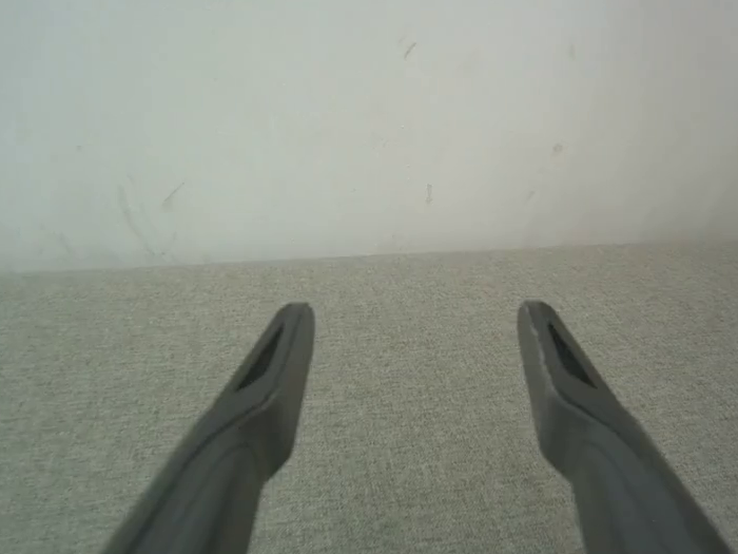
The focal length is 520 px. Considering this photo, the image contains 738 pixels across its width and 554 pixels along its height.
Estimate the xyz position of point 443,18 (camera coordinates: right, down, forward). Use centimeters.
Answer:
(6.0, -21.3, 41.6)

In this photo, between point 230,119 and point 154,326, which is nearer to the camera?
point 154,326

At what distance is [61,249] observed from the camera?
498 mm

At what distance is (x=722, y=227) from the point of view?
1.876ft

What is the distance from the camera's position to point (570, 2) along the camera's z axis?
0.418 metres

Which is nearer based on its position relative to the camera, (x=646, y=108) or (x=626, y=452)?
(x=626, y=452)

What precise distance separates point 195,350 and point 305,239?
25.1 cm

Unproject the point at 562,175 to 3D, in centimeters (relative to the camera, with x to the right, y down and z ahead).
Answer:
(19.6, -10.3, 51.1)

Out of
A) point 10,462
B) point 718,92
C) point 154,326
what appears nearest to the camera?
point 10,462

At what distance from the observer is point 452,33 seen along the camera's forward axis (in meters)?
0.424

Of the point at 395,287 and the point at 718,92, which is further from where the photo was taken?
the point at 718,92

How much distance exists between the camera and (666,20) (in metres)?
0.433

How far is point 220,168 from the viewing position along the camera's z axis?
1.540 feet

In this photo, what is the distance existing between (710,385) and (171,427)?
248 mm

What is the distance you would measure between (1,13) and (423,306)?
0.366m

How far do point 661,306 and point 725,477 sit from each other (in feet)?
0.412

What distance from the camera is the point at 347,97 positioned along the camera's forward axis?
446 millimetres

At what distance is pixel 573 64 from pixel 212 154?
0.330 metres

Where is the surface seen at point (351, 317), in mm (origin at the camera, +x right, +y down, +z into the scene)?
(-9, 22, 302)

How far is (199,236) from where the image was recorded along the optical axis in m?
0.504

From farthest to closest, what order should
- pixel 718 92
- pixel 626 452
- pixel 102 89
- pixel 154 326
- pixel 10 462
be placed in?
1. pixel 718 92
2. pixel 102 89
3. pixel 154 326
4. pixel 10 462
5. pixel 626 452

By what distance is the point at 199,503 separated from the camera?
69mm

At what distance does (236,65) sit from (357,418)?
31.4cm
